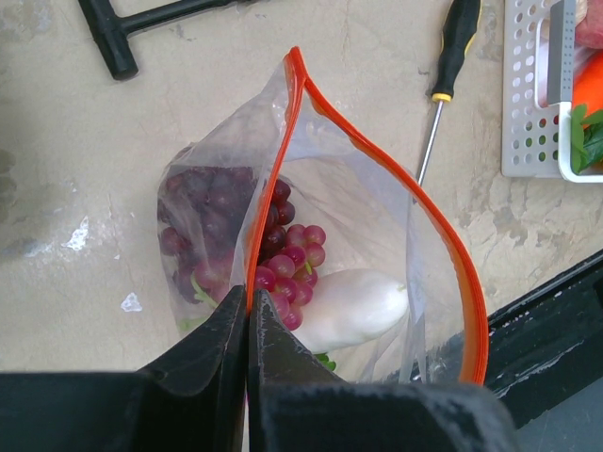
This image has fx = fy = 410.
pixel (140, 246) z distance from camera: 0.336 m
pixel (530, 263) distance from viewpoint: 0.449 m
pixel (451, 132) distance from viewpoint: 0.411 m
pixel (451, 132) distance from pixel (85, 276): 0.364 m
farther one between pixel (173, 355) and pixel (61, 140): pixel (61, 140)
distance between pixel (530, 263) and pixel (61, 140): 0.470 m
pixel (326, 21) z distance from camera: 0.368 m
